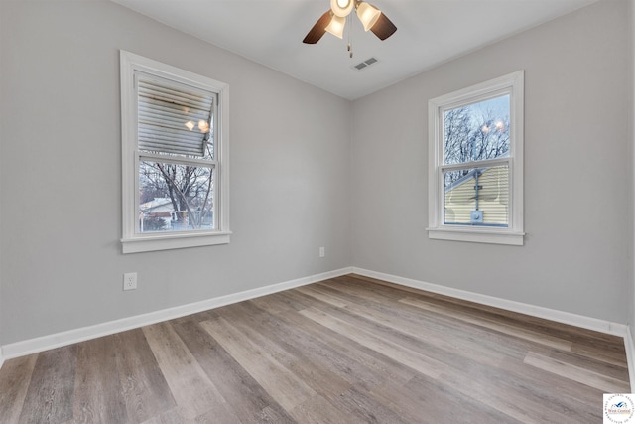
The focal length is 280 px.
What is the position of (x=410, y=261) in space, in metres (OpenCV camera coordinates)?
(1.18, 0.63, 3.50)

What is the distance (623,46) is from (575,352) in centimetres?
232

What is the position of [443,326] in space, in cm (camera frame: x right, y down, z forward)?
(107, 97, 235)

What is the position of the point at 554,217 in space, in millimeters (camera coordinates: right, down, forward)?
(2087, 53, 2430)

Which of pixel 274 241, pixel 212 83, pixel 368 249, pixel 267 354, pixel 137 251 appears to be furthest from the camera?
pixel 368 249

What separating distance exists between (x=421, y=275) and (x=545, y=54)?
8.19ft

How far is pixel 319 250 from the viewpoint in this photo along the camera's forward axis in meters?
3.81

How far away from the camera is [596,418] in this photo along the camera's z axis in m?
1.31

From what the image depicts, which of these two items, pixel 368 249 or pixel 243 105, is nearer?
pixel 243 105

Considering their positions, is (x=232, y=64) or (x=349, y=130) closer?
(x=232, y=64)

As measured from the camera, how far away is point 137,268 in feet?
7.72

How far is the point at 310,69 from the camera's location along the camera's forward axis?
3.29 m

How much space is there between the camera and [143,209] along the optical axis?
7.98ft

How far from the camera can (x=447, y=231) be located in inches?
123

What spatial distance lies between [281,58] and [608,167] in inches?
124

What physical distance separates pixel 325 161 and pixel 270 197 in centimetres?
107

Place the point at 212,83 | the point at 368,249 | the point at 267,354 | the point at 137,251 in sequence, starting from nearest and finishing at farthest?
the point at 267,354
the point at 137,251
the point at 212,83
the point at 368,249

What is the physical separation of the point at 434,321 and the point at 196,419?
197cm

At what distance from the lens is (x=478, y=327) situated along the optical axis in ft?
7.61

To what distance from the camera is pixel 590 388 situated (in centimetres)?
152

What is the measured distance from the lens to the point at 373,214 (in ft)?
12.9

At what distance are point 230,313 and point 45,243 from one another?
150 centimetres

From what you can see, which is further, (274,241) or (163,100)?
(274,241)
